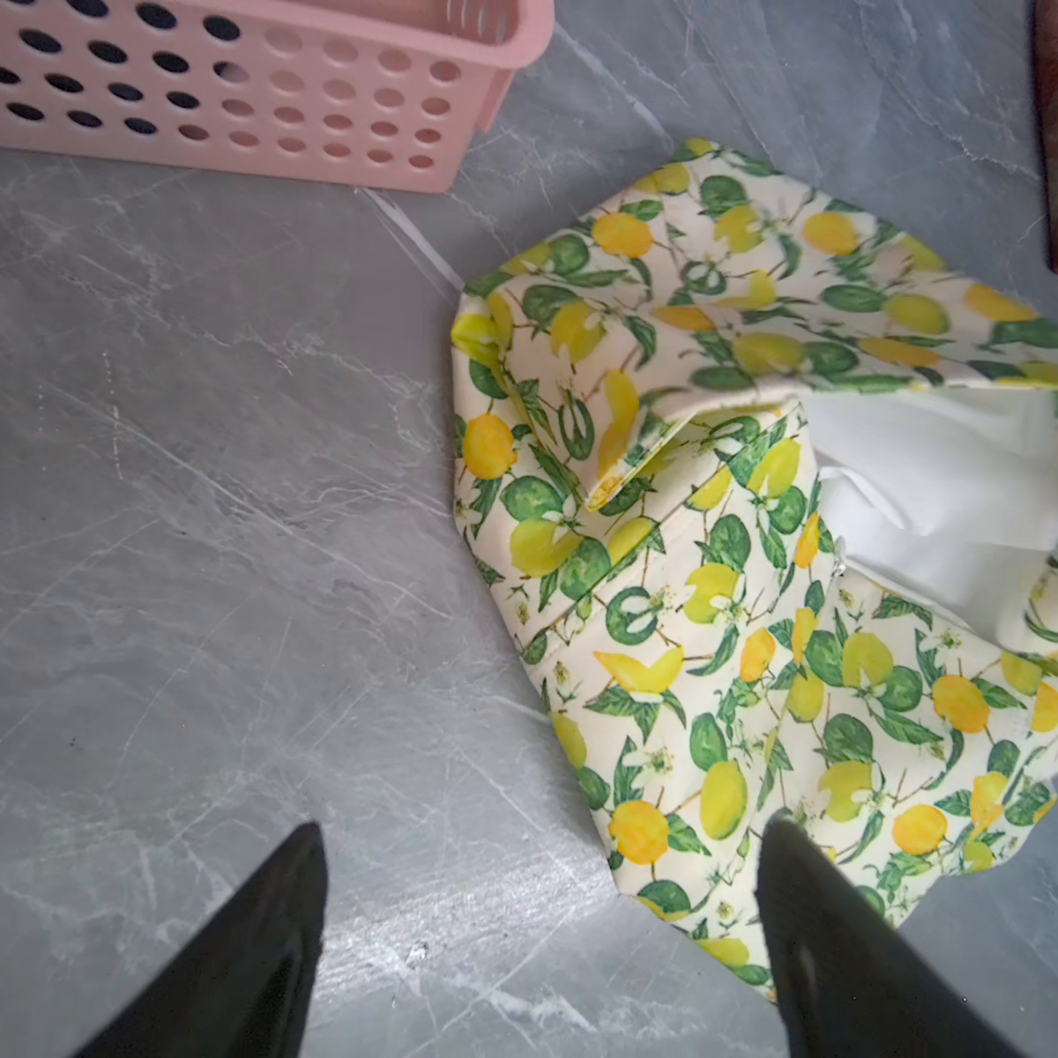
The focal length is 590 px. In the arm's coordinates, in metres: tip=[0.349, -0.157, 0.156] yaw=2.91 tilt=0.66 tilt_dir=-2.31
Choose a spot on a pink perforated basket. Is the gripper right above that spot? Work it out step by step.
Pink perforated basket: pixel (324, 90)
Going straight down, the gripper lands at: (411, 698)
Error right in the image ≈ -0.037 m
Error up in the image ≈ 0.179 m
Image right, in the arm's axes = (cos(yaw), sin(yaw)) = (cos(2.91), sin(2.91)) = (-0.973, 0.230)
Image up, in the arm's axes = (-sin(yaw), cos(yaw)) = (-0.230, -0.973)
Move = error right · image right + error up · image up = -0.037 · (-0.973, 0.230) + 0.179 · (-0.230, -0.973) = (-0.005, -0.183) m
New position = tip + move = (0.349, -0.157) + (-0.005, -0.183) = (0.344, -0.340) m
Distance to move = √((-0.005)² + (-0.183)²) = 0.183 m
Lined up (within 0.02 m)? 0.183 ≥ 0.02, so no
